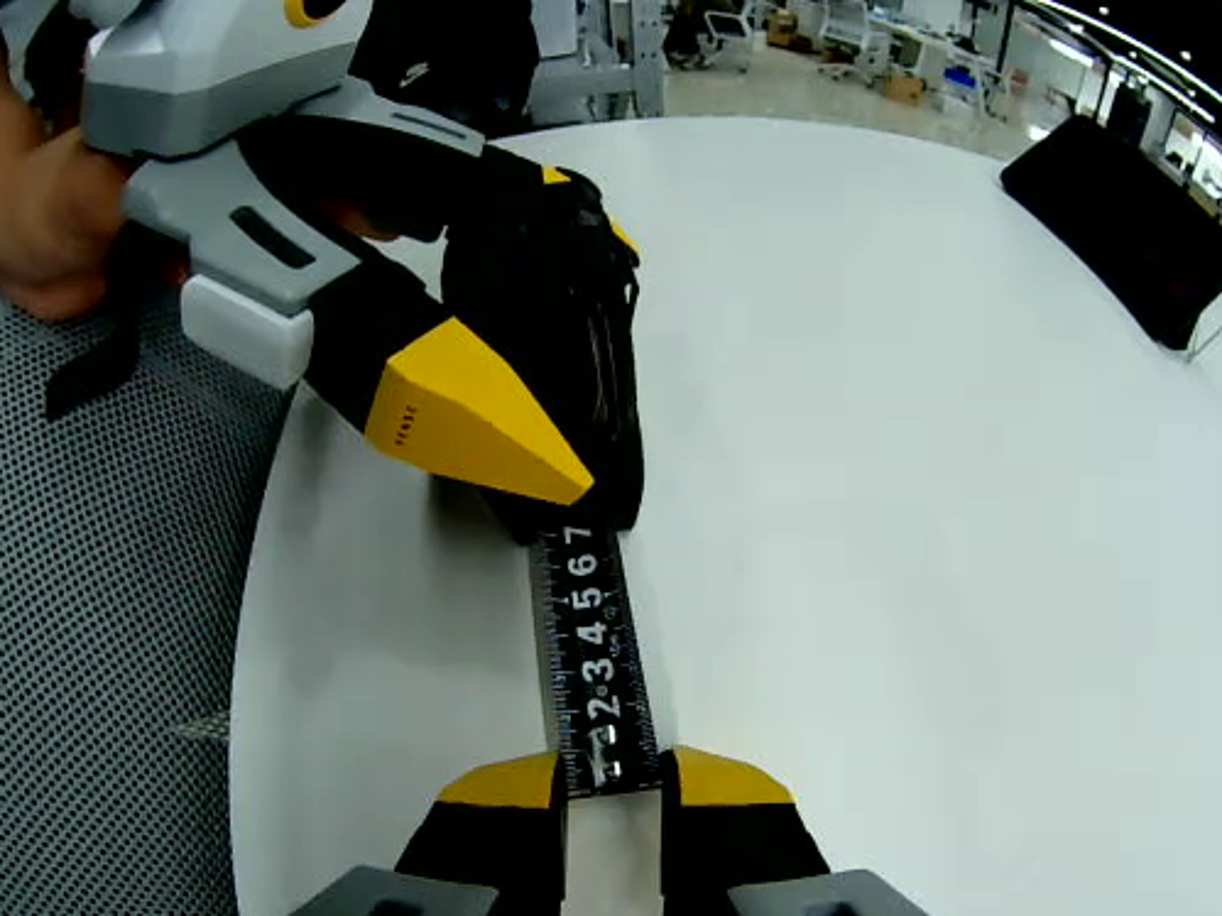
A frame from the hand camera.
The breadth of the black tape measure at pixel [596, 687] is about 1in.
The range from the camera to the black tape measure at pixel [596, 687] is 4in.
